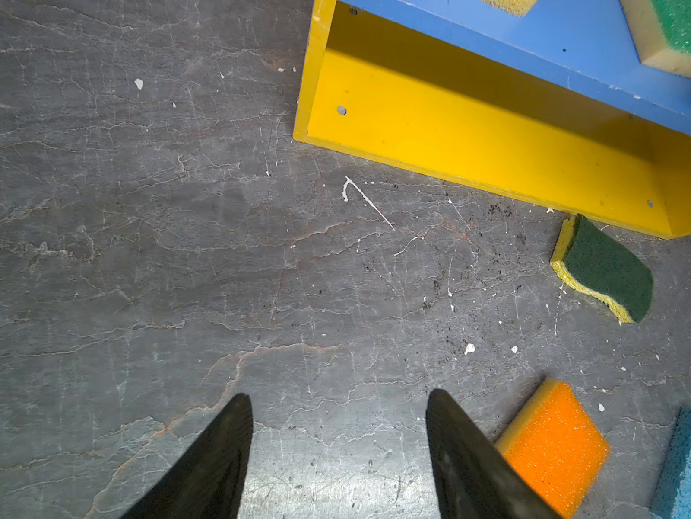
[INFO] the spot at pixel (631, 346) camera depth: 34.1 cm.
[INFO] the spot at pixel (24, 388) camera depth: 19.0 cm.
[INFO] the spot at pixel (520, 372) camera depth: 29.3 cm.
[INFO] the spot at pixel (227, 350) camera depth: 22.7 cm.
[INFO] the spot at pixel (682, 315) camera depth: 37.5 cm.
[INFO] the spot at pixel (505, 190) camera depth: 32.8 cm.
